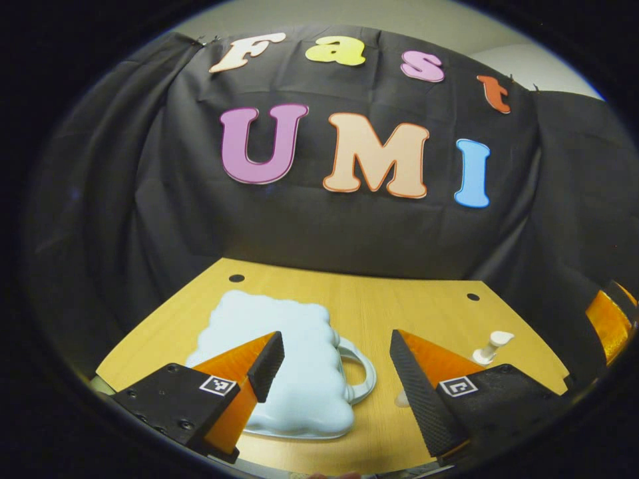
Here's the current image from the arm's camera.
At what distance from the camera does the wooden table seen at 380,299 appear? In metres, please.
0.629 m
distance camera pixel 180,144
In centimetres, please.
59.4 cm
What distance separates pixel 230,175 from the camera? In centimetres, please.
63.3 cm
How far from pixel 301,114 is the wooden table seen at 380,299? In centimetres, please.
69.9 cm
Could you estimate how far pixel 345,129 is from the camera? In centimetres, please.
55.2 cm
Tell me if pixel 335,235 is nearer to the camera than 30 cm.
no
